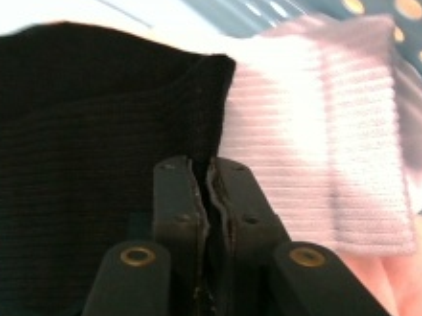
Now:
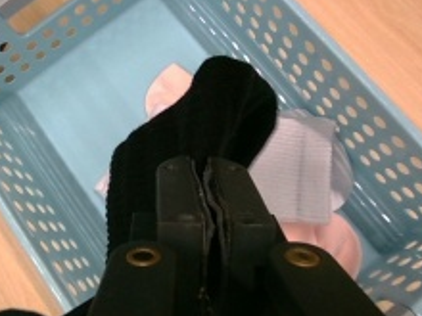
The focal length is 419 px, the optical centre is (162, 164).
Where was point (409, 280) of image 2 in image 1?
out of view
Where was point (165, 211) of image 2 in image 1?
on the gripper
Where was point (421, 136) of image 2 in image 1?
out of view
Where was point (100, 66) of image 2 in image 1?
out of view
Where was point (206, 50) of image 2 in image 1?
out of view
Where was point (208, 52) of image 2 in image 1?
out of view
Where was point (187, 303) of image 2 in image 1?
on the gripper
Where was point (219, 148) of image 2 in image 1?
moved
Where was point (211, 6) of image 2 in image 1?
out of view
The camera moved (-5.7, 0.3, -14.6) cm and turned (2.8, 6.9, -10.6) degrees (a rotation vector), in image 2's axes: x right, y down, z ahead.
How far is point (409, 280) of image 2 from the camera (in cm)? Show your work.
Match in image 1: out of view, so can't triangulate
Depth ≈ 22.7 cm
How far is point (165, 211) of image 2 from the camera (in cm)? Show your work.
Match in image 1: it moves with the camera, so can't triangulate
Depth ≈ 8.2 cm
